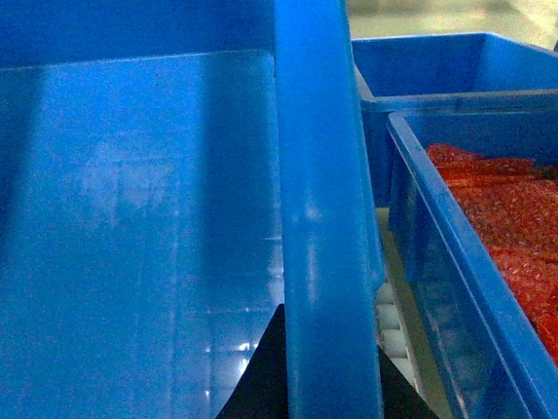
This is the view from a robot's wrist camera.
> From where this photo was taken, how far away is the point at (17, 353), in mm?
The point at (17, 353) sits about 222 millimetres away.
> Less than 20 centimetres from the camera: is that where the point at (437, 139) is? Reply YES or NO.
NO.
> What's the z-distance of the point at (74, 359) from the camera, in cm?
Estimated at 21.3 centimetres.
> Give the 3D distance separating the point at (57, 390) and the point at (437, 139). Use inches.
18.9 inches
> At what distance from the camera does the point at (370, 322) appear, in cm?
Approximately 6.7 centimetres.
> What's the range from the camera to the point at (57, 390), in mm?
Approximately 211 millimetres.
